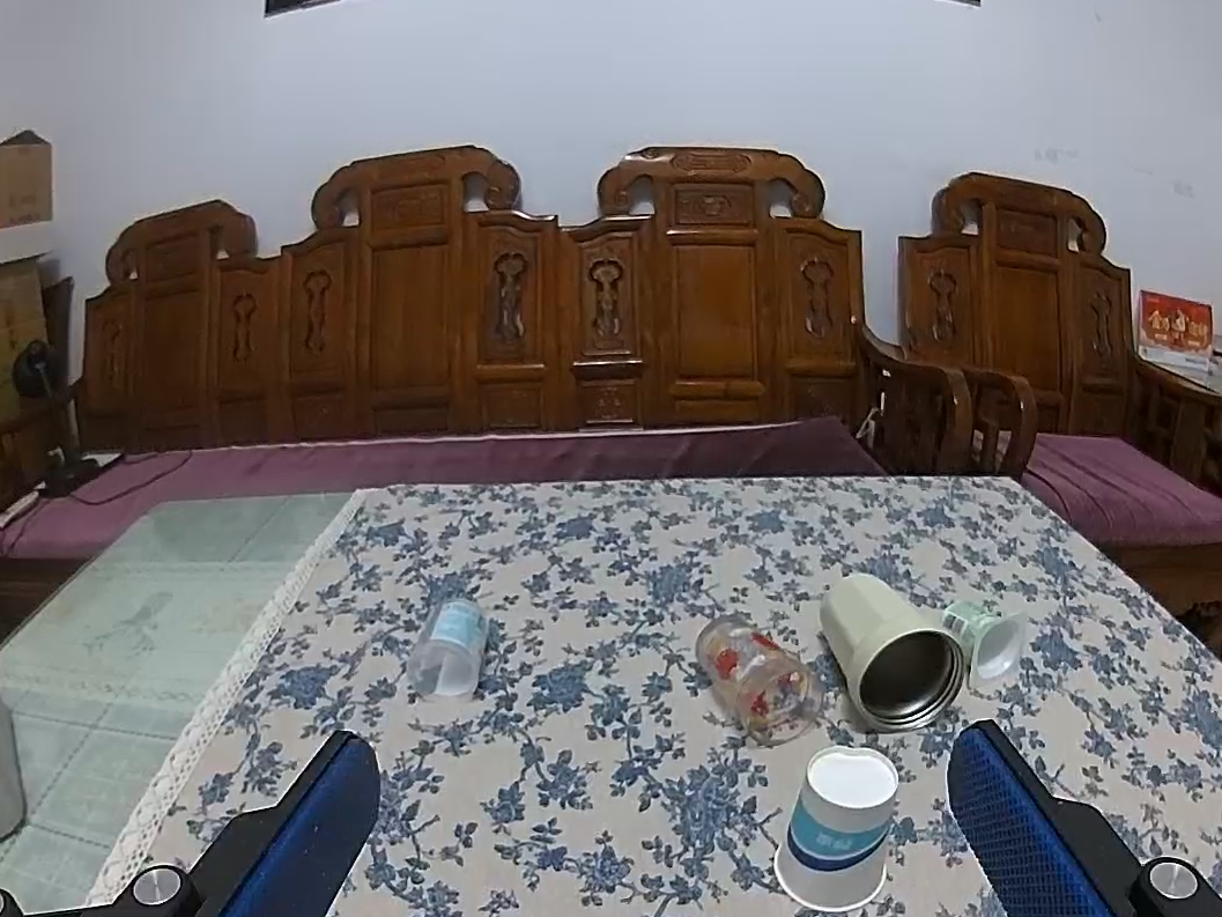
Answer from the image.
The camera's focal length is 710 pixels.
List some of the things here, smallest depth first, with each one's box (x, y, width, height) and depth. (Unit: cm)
1. white paper cup: [775, 746, 124, 166], 36.0 cm
2. clear plastic bottle: [407, 598, 81, 98], 54.2 cm
3. white paper cup: [821, 574, 148, 158], 54.8 cm
4. white paper cup: [943, 602, 82, 85], 56.6 cm

